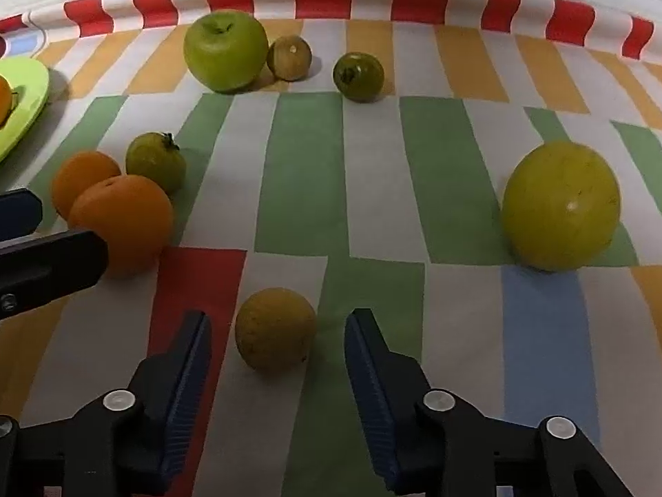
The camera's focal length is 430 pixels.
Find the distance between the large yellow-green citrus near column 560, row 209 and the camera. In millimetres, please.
Approx. 123 millimetres.
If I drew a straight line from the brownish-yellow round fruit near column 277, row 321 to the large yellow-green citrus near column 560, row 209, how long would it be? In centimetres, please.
Approx. 10 centimetres.
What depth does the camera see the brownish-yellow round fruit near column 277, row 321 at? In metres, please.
Approx. 0.12 metres.
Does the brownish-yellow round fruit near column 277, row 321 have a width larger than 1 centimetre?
Yes.
